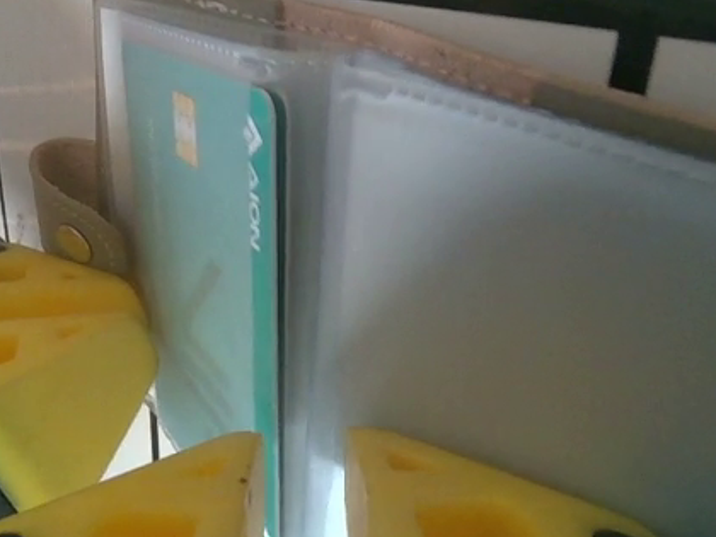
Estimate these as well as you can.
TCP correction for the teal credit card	2 cm to the left, then 4 cm up
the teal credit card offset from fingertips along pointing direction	3 cm
